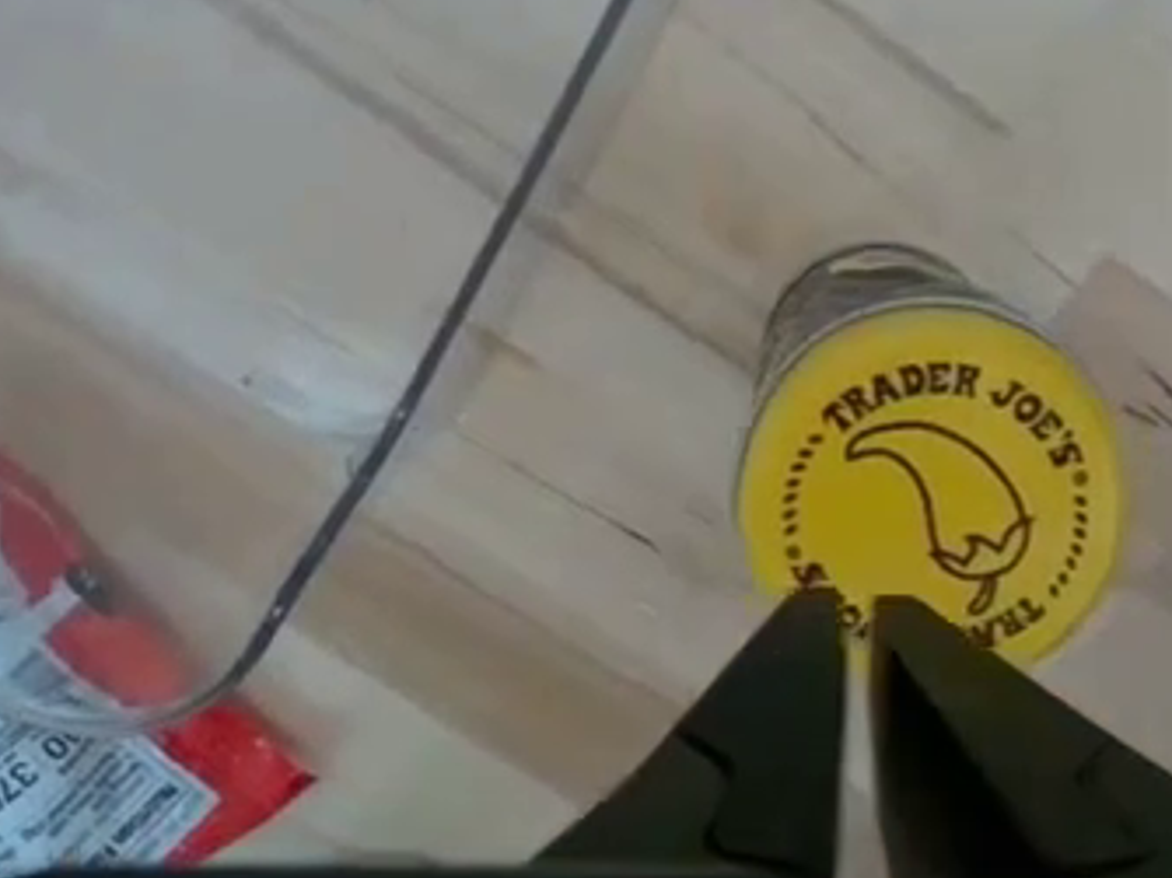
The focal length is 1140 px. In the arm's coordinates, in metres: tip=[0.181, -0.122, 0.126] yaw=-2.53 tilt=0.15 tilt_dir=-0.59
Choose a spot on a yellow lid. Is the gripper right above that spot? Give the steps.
Yellow lid: pixel (928, 480)
Going straight down, the gripper lands at: (852, 530)
Gap right in the image ≈ 0.010 m
Gap up in the image ≈ 0.007 m
Image right, in the arm's axes = (cos(yaw), sin(yaw)) = (cos(-2.53), sin(-2.53)) = (-0.819, -0.574)
Image up, in the arm's axes = (-sin(yaw), cos(yaw)) = (0.574, -0.819)
Move = gap right * image right + gap up * image up = 0.010 * (-0.819, -0.574) + 0.007 * (0.574, -0.819) = (-0.004, -0.011) m
New position = tip + move = (0.181, -0.122) + (-0.004, -0.011) = (0.177, -0.133) m
Distance to move = sqrt((-0.004)^2 + (-0.011)^2) = 0.012 m
Lined up (within 0.02 m)? 0.012 < 0.02, so yes
